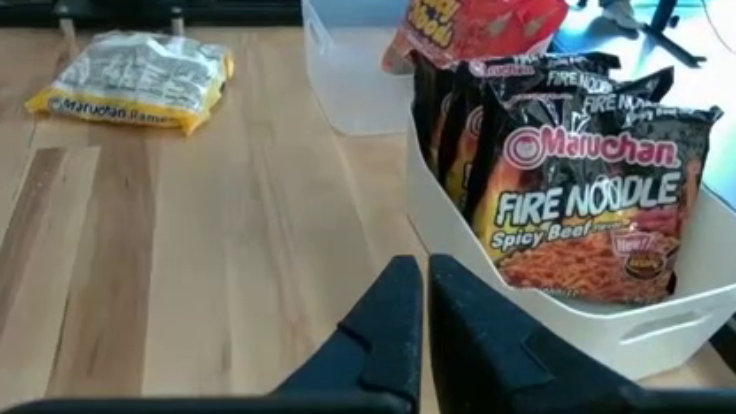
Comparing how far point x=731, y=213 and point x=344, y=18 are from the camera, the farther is point x=344, y=18.
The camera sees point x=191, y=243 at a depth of 367 mm.
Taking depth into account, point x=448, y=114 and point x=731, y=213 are 163 mm apart.
